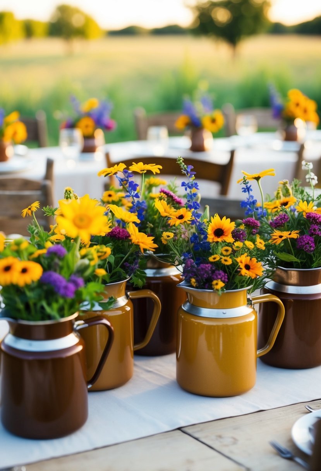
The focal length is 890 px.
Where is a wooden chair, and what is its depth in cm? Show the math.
Pixel: (174, 169)
Endpoints: (107, 161), (231, 172)
Span in the image = √((231 − 107)² + (172 − 161)²) = 124 px
Real span ≈ 38.3 cm
Distance from the camera = focal length × real span ÷ span in the image = 890 × 38.3 ÷ 124 = 274.9 cm
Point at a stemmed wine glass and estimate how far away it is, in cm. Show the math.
Pixel: (71, 143)
Endpoints: (70, 128), (71, 160)
Span in the image = √((71 − 70)² + (160 − 128)²) = 32 px
Real span ≈ 12.6 cm
Distance from the camera = focal length × real span ÷ span in the image = 890 × 12.6 ÷ 32 = 350.4 cm
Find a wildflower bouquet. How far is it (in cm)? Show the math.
Pixel: (213, 244)
Endpoints: (168, 207), (256, 288)
Span in the image = √((256 − 168)² + (288 − 207)²) = 120 px
Real span ≈ 20.4 cm
Distance from the camera = focal length × real span ÷ span in the image = 890 × 20.4 ÷ 120 = 151.3 cm
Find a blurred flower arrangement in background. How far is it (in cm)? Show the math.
Pixel: (90, 116)
Endpoints: (64, 119), (109, 115)
Span in the image = √((109 − 64)² + (119 − 115)²) = 45 px
Real span ≈ 18.2 cm
Distance from the camera = focal length × real span ÷ span in the image = 890 × 18.2 ÷ 45 = 360.0 cm
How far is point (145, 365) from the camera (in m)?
1.630
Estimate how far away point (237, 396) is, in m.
1.523
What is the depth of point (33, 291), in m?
1.365
